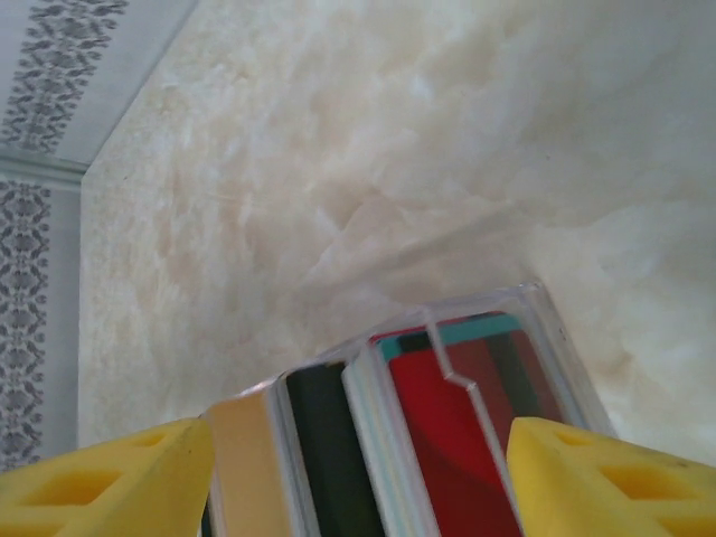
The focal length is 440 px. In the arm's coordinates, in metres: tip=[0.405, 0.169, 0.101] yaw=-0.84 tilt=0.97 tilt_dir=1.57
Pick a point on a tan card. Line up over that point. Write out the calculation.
Tan card: at (246, 470)
Going straight down, the gripper lands at: (486, 411)
Error right in the image: about -0.070 m
Error up in the image: about -0.024 m
Image right, in the arm's axes = (cos(yaw), sin(yaw)) = (cos(-0.84), sin(-0.84)) = (0.667, -0.745)
Image up, in the arm's axes = (-sin(yaw), cos(yaw)) = (0.745, 0.667)
Move = error right * image right + error up * image up = -0.070 * (0.667, -0.745) + (-0.024) * (0.745, 0.667) = (-0.065, 0.036) m
Goal = tip + move = (0.405, 0.169) + (-0.065, 0.036) = (0.340, 0.205) m
Length of the move = sqrt((-0.065)^2 + 0.036^2) = 0.074 m
Lined up before the move (within 0.02 m)? 0.074 >= 0.02, so no
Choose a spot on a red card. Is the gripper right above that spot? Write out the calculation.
Red card: at (448, 431)
Going straight down, the gripper lands at: (486, 411)
Error right in the image: about -0.007 m
Error up in the image: about -0.006 m
Image right, in the arm's axes = (cos(yaw), sin(yaw)) = (cos(-0.84), sin(-0.84)) = (0.667, -0.745)
Image up, in the arm's axes = (-sin(yaw), cos(yaw)) = (0.745, 0.667)
Move = error right * image right + error up * image up = -0.007 * (0.667, -0.745) + (-0.006) * (0.745, 0.667) = (-0.009, 0.001) m
Goal = tip + move = (0.405, 0.169) + (-0.009, 0.001) = (0.396, 0.170) m
Length of the move = sqrt((-0.009)^2 + 0.001^2) = 0.009 m
Lined up (within 0.02 m)? 0.009 < 0.02, so yes
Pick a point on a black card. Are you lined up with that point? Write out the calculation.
Black card: at (324, 448)
Going straight down, the gripper lands at: (486, 411)
Error right in the image: about -0.044 m
Error up in the image: about -0.014 m
Image right, in the arm's axes = (cos(yaw), sin(yaw)) = (cos(-0.84), sin(-0.84)) = (0.667, -0.745)
Image up, in the arm's axes = (-sin(yaw), cos(yaw)) = (0.745, 0.667)
Move = error right * image right + error up * image up = -0.044 * (0.667, -0.745) + (-0.014) * (0.745, 0.667) = (-0.040, 0.023) m
Goal = tip + move = (0.405, 0.169) + (-0.040, 0.023) = (0.365, 0.192) m
Length of the move = sqrt((-0.040)^2 + 0.023^2) = 0.046 m
Lined up (within 0.02 m)? 0.046 >= 0.02, so no
